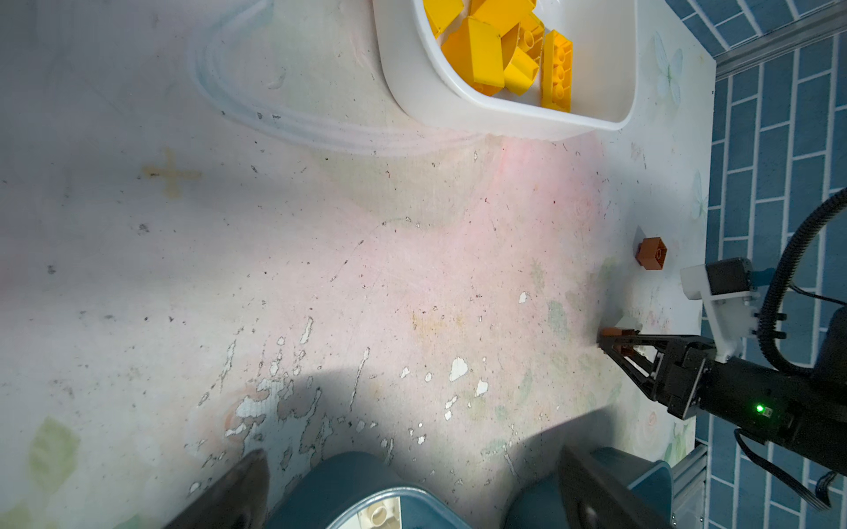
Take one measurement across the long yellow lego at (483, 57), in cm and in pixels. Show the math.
Real size ≈ 4.6 cm
Edge pixels: (455, 31), (503, 76)
Size in pixels = √((503 − 455)² + (76 − 31)²) = 66 px
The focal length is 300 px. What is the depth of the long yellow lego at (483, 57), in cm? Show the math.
Distance from the camera = focal length × real size ÷ size in pixels = 300 × 4.6 ÷ 66 = 20.9 cm
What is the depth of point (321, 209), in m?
0.194
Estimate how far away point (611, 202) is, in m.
0.385
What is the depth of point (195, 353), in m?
0.163
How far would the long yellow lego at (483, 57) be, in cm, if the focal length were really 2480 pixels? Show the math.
Distance from the camera = focal length × real size ÷ size in pixels = 2480 × 4.6 ÷ 66 = 172.8 cm
